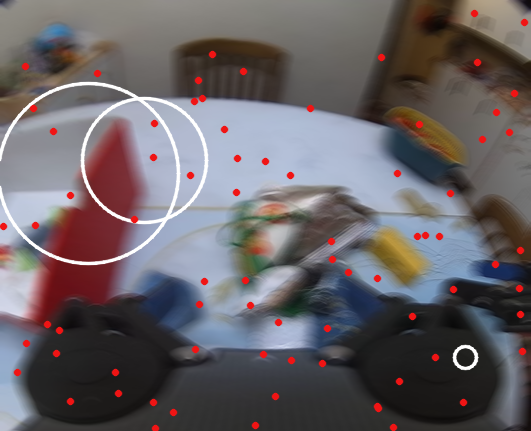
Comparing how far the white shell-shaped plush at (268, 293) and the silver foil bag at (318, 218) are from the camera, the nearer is the white shell-shaped plush.
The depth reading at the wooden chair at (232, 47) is 842 mm.
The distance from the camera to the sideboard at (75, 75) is 544 mm.
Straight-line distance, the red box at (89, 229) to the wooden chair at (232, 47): 988 mm.
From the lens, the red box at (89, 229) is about 165 mm away.
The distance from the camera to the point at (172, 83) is 983 mm.
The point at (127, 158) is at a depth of 230 mm.
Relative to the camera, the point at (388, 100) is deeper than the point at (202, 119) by 2068 mm.
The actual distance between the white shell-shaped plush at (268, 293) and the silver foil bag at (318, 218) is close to 95 mm.
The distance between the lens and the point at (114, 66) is 820 mm.
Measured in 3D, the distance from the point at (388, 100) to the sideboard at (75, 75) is 3057 mm.
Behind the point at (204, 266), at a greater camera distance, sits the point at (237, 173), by 93 mm.
